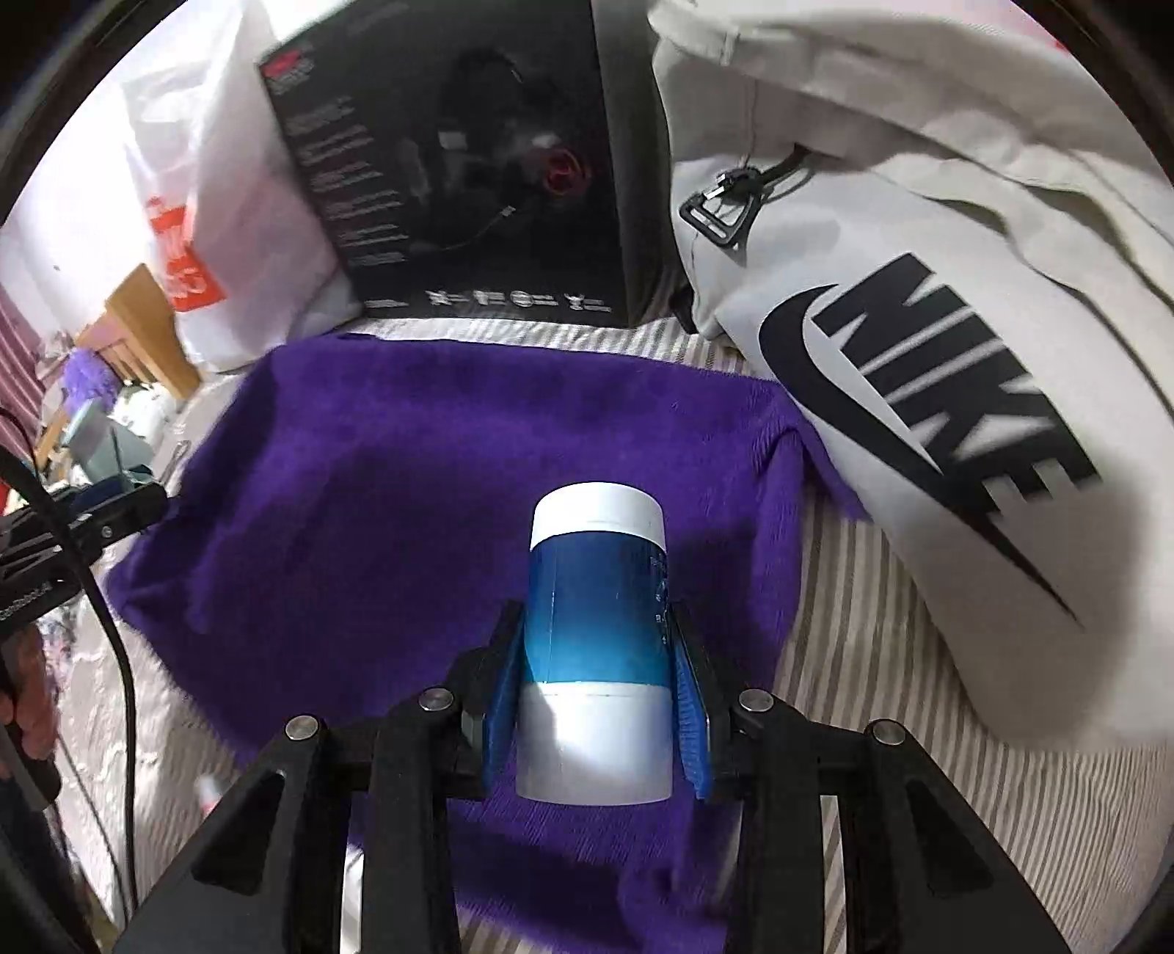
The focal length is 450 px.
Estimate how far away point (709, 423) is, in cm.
17.1
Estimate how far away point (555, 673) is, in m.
0.087
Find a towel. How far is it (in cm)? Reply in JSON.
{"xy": [344, 538], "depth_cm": 19.3}
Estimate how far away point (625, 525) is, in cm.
10.4
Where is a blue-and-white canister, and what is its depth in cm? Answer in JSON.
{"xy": [596, 674], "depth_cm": 8.5}
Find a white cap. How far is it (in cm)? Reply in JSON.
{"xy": [617, 508], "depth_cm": 10.5}
